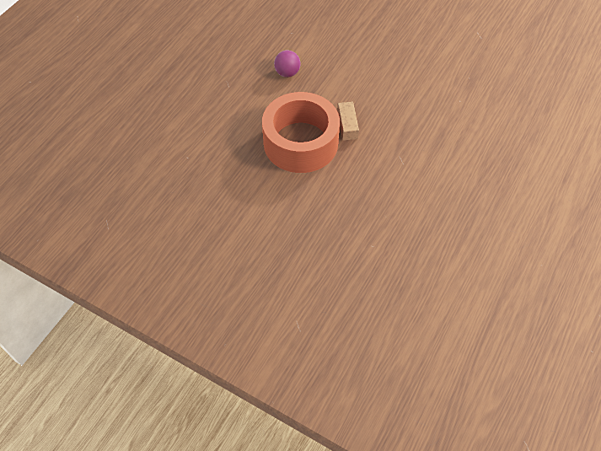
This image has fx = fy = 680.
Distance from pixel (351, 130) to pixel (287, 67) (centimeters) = 14.7
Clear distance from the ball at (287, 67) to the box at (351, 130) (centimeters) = 8.8
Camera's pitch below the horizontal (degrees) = 58
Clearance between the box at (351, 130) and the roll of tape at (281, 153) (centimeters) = 0.7
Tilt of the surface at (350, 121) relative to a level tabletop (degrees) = 0
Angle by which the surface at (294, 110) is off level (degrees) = 90
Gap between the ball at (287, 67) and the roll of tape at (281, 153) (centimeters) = 6.6
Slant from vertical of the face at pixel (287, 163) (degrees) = 0
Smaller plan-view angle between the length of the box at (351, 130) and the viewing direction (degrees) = 7
